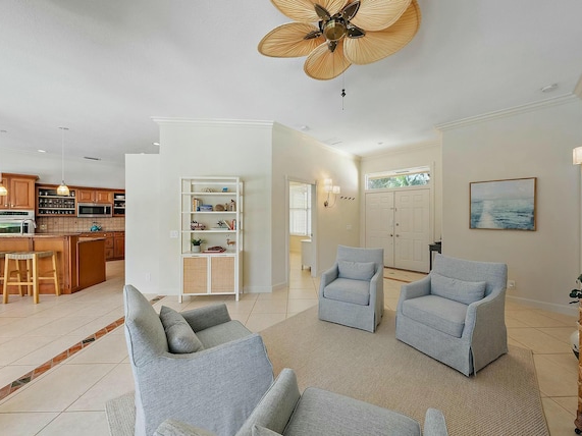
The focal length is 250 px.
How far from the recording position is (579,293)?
7.89 feet

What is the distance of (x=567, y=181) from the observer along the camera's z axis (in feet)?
10.7

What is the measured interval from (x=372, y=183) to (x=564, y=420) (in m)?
5.62

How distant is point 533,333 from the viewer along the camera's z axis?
9.00ft

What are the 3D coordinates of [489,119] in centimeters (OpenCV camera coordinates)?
(316, -156, 381)

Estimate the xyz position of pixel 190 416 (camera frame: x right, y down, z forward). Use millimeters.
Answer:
(-521, 1029, 1292)

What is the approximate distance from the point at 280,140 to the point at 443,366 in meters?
3.94

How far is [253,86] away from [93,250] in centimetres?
450

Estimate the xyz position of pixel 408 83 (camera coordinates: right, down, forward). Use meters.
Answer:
(1.45, -1.66, 2.98)

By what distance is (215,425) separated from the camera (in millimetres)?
1331

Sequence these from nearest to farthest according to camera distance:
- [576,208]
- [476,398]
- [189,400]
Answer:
[189,400] → [476,398] → [576,208]

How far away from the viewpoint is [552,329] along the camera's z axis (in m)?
2.83

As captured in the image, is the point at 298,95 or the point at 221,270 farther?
the point at 221,270

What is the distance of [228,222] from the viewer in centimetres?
425

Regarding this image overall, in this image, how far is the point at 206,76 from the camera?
290 cm

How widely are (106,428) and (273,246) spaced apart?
307 centimetres

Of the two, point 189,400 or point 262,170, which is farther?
point 262,170

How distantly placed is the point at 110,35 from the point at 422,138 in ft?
17.2

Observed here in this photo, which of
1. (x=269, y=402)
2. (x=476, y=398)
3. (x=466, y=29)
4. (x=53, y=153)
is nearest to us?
(x=269, y=402)

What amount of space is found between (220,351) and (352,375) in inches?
50.0

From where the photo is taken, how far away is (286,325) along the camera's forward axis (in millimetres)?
3040

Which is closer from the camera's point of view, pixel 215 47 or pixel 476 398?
pixel 476 398

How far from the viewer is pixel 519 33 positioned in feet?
7.03
